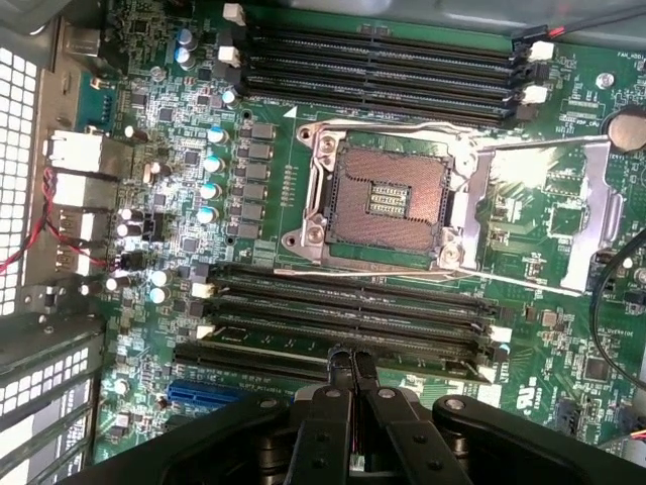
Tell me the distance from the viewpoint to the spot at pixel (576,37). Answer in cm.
Roughly 19.3 cm from the viewpoint.

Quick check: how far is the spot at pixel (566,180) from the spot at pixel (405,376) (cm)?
The distance is about 13.1 cm.

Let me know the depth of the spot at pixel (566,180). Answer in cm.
20.1 cm.

